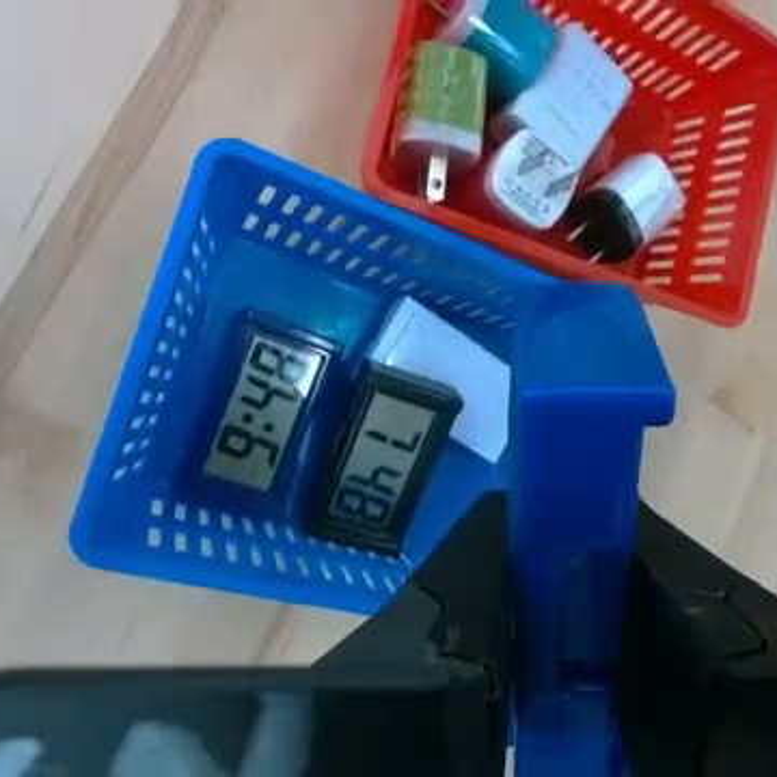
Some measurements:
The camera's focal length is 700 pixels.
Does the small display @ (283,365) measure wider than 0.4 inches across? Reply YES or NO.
YES

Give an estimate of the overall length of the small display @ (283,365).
I'd put the small display @ (283,365) at 2.0 inches.

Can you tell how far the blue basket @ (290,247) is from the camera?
9.1 inches, roughly.

